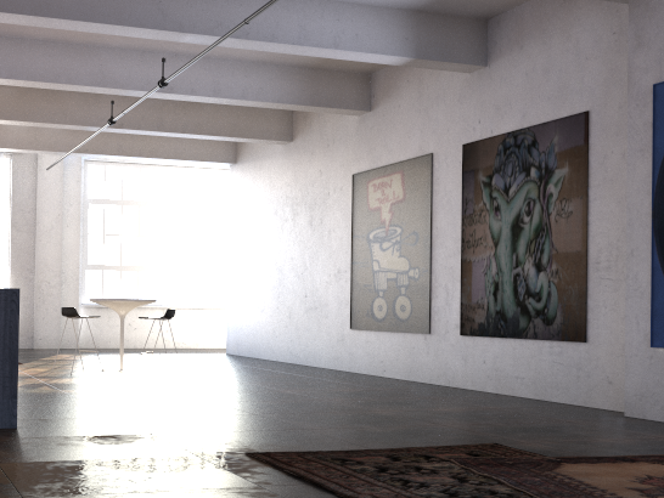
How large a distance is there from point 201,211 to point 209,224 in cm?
31

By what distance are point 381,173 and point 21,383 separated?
207 inches

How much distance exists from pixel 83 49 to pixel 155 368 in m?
4.44

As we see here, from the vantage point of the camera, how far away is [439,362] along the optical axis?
40.4 feet

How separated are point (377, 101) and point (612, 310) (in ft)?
18.2

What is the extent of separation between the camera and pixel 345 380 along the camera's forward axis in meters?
12.8

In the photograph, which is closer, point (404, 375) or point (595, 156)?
point (595, 156)

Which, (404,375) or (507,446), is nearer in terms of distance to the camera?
(507,446)

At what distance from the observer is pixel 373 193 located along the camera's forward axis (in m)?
14.1

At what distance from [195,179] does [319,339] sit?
25.5 ft

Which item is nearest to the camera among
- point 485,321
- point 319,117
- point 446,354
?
point 485,321

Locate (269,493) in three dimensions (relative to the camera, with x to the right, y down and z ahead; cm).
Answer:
(-29, 112, 488)

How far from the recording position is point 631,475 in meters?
5.45

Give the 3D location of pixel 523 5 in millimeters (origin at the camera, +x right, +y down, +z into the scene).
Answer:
(1927, -2456, 11019)

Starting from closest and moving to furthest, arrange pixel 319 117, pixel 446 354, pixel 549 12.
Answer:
pixel 549 12
pixel 446 354
pixel 319 117

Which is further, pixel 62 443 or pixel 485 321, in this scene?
pixel 485 321

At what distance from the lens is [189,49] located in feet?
42.8

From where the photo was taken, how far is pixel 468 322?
1175cm

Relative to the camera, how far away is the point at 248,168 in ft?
62.0

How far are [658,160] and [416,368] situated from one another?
194 inches

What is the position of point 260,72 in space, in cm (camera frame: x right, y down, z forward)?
(-91, -224, 1372)

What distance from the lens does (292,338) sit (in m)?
16.6

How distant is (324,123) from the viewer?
15.8 metres
